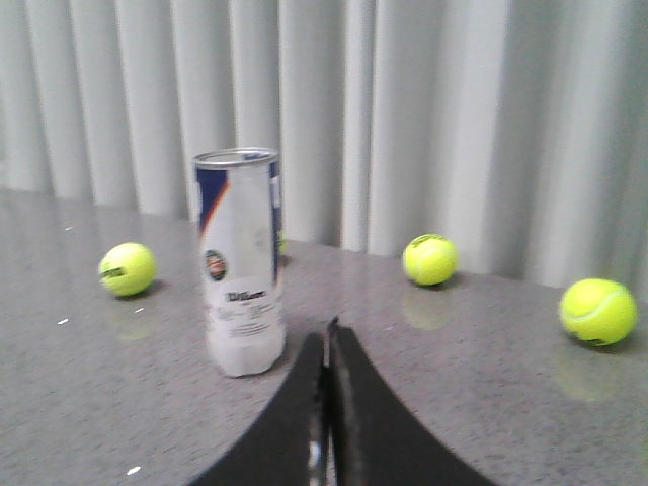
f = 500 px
Q1. Which of the point at (504, 24) or the point at (623, 290) is the shorter distance from the camera?
A1. The point at (623, 290)

Q2. Can you tell if the point at (230, 244) is closer to the camera than the point at (411, 277)? Answer yes or no.
A2. Yes

Q3. What's the length of the vector from the point at (32, 42) to the point at (410, 70)?
A3. 827 millimeters

Q4. How far does the camera sit from the point at (32, 42)?
A4. 1043 millimeters

